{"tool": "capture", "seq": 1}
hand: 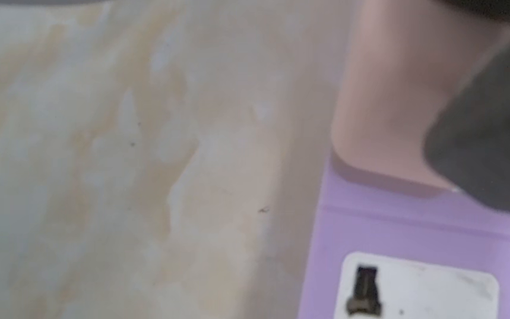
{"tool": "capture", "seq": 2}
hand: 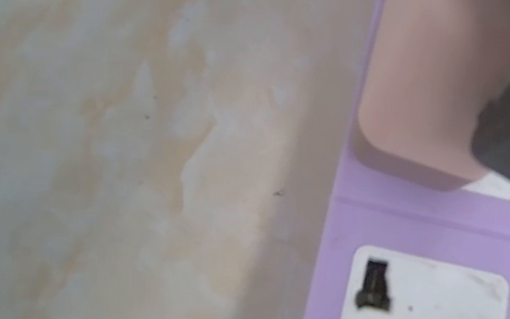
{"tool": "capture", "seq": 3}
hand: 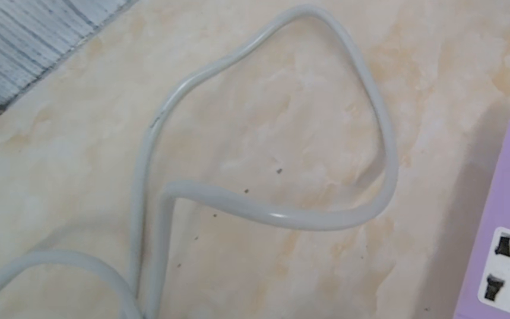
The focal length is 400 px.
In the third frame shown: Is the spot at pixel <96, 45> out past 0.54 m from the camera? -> No
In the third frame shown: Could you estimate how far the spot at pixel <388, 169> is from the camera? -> 0.209 m
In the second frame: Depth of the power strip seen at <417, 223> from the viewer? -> 0.070 m
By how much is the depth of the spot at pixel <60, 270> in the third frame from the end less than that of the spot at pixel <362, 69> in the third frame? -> 0.118 m
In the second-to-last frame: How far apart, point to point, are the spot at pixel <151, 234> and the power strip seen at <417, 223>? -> 0.071 m
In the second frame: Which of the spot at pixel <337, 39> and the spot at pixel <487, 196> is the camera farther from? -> The spot at pixel <337, 39>
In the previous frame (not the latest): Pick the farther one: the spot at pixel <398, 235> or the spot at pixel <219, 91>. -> The spot at pixel <219, 91>
